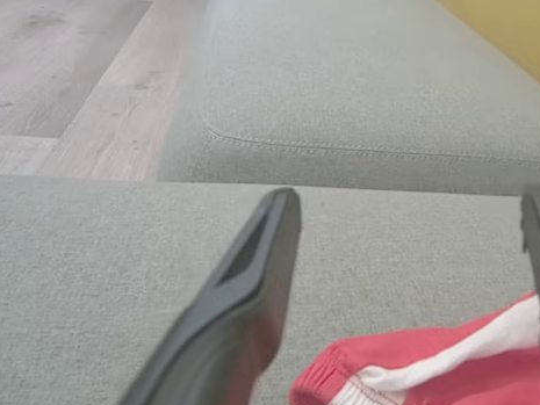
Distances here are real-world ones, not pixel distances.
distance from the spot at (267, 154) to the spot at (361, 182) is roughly 103 mm
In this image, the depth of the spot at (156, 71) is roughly 1658 mm.
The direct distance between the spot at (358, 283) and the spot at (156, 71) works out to 1428 mm.
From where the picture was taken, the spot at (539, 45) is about 940 mm away.
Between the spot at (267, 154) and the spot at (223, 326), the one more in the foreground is the spot at (223, 326).
